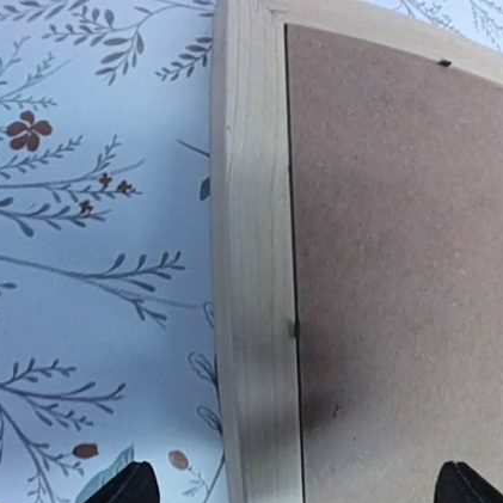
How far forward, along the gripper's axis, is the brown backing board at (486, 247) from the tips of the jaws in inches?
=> About 3.2 in.
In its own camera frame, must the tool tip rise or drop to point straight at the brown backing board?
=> Up.
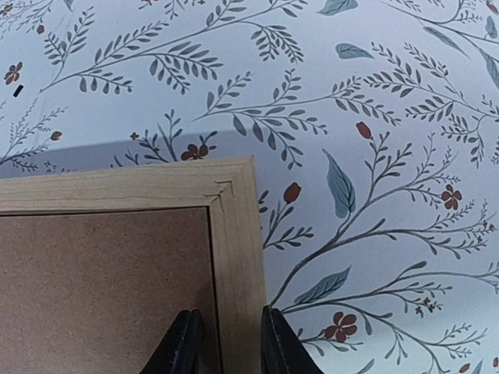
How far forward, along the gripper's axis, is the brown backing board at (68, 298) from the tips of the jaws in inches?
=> About 0.3 in.
